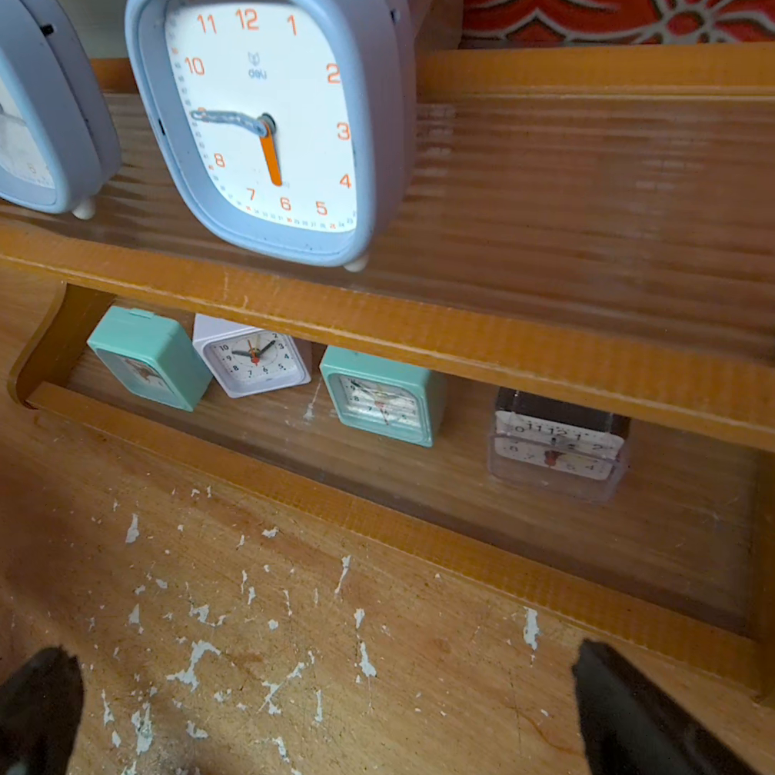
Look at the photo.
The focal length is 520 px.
To tow the dark cube clock at (559,441) toward the nearer side edge of the picture, do you pull it right? Answer: Yes.
Imagine showing someone this image flipped left-to-right; which object would they see farther right, the dark cube clock at (559,441) or the lowest tier at (399,537)? Answer: The lowest tier.
